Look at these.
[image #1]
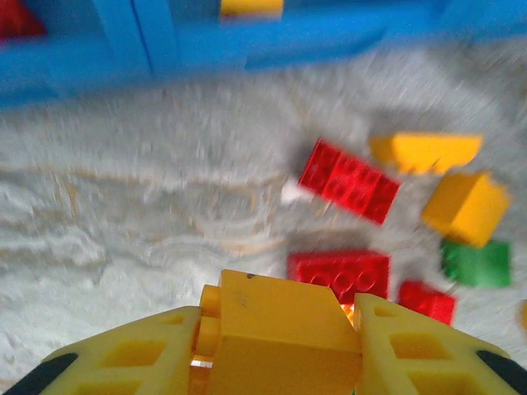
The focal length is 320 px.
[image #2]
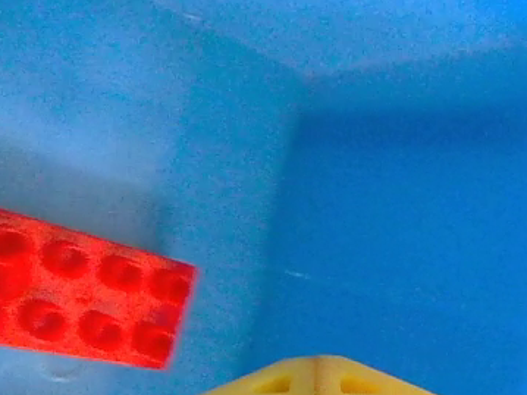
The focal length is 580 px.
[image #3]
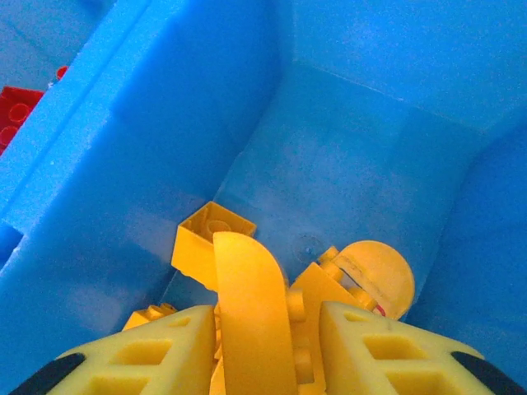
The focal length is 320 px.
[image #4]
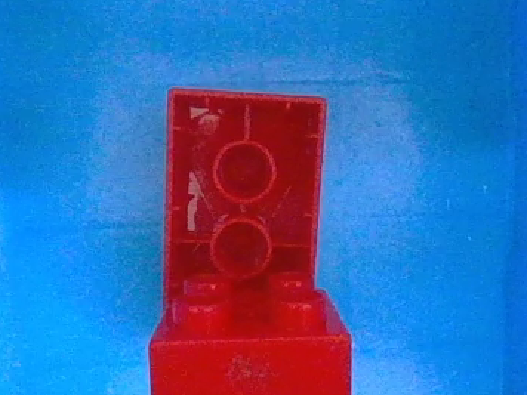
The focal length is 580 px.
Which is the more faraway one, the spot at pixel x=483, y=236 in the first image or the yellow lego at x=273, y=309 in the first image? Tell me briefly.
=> The spot at pixel x=483, y=236 in the first image.
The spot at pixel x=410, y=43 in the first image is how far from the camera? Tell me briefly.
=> 0.221 meters or so.
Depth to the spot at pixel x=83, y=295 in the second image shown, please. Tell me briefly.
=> Roughly 0.157 meters.
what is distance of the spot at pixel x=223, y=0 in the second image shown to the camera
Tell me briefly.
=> Depth: 0.172 meters.
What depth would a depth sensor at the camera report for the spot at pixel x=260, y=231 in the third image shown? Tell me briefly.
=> Close to 0.188 meters.
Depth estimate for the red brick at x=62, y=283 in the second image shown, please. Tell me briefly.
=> Roughly 0.154 meters from the viewpoint.
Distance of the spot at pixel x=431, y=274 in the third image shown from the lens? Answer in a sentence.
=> I'd estimate 0.170 meters.
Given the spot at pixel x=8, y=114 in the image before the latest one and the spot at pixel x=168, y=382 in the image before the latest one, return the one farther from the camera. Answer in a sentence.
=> The spot at pixel x=8, y=114 in the image before the latest one, it's more distant.
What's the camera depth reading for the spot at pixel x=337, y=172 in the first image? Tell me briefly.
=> Approximately 0.198 meters.
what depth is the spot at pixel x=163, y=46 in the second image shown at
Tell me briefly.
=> Depth: 0.183 meters.
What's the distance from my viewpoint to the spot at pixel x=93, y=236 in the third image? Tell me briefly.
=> Roughly 0.107 meters.
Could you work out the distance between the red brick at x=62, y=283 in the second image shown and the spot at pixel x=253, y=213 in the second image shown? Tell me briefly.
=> Estimated: 0.076 meters.
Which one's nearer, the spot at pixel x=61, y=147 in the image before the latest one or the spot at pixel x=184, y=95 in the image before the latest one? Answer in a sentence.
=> The spot at pixel x=61, y=147 in the image before the latest one is the nearer one.
